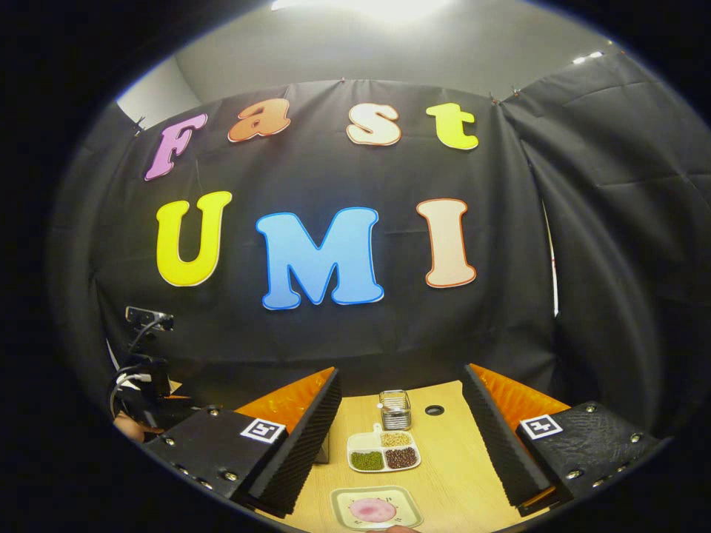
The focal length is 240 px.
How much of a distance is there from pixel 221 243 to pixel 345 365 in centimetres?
53.8

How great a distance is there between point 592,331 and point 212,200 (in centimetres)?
124.1

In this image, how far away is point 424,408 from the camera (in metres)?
0.540

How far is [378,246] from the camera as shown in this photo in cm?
62.6

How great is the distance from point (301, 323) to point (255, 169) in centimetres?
51.9

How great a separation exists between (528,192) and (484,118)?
389 mm

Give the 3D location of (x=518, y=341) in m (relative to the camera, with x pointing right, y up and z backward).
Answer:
(0.539, -0.294, -0.622)

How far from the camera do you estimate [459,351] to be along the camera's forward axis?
655 millimetres

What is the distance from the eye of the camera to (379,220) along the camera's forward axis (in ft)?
2.045

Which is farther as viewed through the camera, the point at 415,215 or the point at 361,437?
the point at 415,215

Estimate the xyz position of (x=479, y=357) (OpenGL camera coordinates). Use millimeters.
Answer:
(406, -354, -659)

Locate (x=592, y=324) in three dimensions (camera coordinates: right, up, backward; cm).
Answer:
(69.9, -20.2, -41.7)

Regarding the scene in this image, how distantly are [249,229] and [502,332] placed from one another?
857mm

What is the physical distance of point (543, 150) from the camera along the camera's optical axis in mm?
526

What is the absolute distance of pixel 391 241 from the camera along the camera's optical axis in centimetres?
62.8

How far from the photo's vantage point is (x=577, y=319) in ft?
1.578

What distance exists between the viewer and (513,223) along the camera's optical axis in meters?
0.622

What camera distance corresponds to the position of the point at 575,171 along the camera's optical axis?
0.432 metres

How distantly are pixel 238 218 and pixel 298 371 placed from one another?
0.530m

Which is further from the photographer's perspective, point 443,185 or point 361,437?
point 443,185
